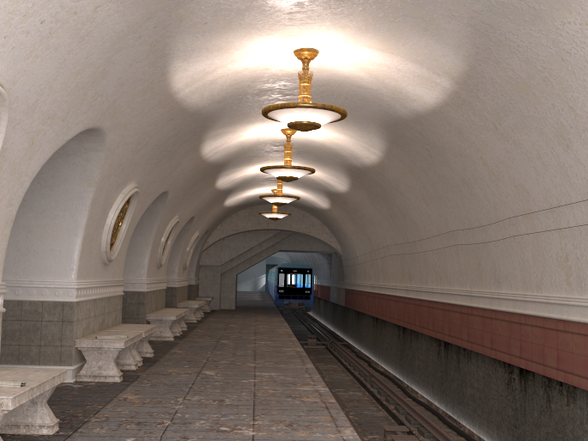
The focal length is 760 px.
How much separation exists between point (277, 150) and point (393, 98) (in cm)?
622

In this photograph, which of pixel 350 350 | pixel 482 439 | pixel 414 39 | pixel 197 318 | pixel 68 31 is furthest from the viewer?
pixel 350 350

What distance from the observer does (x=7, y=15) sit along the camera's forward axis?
4.77m

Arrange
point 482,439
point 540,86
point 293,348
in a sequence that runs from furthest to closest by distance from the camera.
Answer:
point 293,348 → point 482,439 → point 540,86

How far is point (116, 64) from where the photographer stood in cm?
696

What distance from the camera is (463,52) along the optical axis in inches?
298

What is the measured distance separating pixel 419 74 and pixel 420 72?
0.07 meters

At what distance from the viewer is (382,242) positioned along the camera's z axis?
63.2 ft

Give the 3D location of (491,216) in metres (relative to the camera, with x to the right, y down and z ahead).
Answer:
(2.68, -0.06, 10.36)

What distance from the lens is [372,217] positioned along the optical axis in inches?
741

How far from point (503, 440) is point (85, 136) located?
688cm

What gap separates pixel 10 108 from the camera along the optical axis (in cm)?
567

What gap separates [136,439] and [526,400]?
5.54m

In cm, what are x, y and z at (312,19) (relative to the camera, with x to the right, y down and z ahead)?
(19, -208, 787)

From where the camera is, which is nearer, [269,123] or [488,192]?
[488,192]

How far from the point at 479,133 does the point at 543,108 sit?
182 cm

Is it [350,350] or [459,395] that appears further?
[350,350]

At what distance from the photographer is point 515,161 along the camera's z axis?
8.72m

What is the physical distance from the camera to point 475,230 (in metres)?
11.3

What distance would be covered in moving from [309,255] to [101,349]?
113 feet

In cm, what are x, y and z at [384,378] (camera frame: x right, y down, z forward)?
(219, 380, 1833)

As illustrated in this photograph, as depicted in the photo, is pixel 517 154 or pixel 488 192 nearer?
pixel 517 154

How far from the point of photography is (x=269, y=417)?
7.32 metres
